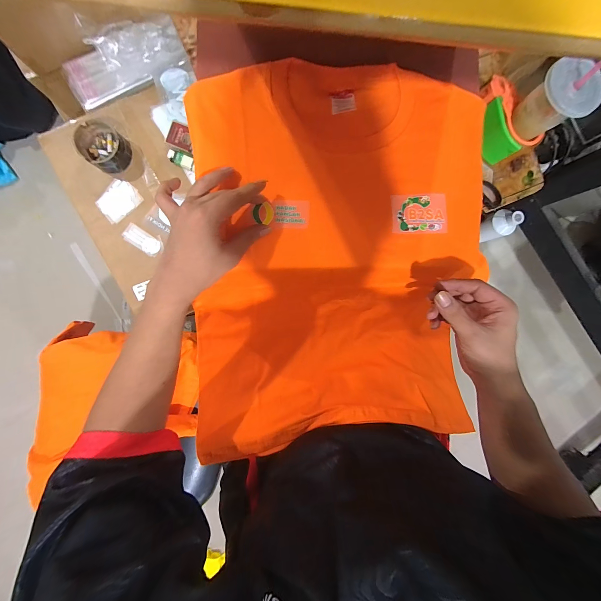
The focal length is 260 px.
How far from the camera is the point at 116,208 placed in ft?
1.79

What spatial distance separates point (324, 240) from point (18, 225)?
1.41 metres

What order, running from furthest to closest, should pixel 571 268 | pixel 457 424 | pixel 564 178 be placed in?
pixel 571 268 > pixel 564 178 > pixel 457 424

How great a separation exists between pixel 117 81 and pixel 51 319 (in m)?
1.15

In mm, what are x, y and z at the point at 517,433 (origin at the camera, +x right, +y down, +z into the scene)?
(254, 155, 307)

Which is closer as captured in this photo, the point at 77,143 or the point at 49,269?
the point at 77,143

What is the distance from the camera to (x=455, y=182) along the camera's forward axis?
358 mm

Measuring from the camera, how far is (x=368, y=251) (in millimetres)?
348

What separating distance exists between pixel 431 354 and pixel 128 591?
1.635 ft

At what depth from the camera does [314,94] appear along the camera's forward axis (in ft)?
1.11

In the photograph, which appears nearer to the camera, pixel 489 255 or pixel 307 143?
pixel 307 143

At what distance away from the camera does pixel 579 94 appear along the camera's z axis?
382 millimetres

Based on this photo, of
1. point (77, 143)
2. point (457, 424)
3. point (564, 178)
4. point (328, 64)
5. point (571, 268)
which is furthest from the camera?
point (571, 268)

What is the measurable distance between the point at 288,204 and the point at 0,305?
1.54m

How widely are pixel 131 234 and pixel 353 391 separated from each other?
548 mm

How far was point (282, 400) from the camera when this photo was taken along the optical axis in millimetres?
431

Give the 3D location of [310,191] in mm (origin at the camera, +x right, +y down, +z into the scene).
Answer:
(12, -142, 343)

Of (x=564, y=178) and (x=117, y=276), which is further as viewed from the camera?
(x=564, y=178)

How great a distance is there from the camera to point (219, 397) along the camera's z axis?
0.44 m

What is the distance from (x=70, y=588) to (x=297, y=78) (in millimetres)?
530

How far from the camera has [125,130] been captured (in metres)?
0.54

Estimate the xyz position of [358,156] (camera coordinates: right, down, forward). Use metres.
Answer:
(0.074, -0.185, 0.338)

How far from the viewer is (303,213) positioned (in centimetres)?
34.4
